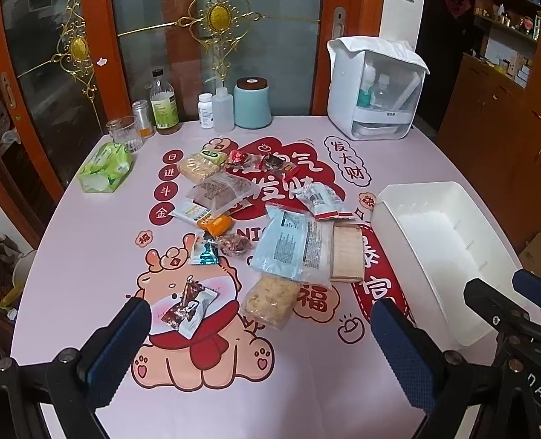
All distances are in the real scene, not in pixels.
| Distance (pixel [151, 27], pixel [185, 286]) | 0.71 metres. |
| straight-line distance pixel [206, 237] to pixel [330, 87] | 0.58 metres. |
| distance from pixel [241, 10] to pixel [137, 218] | 0.62 metres. |
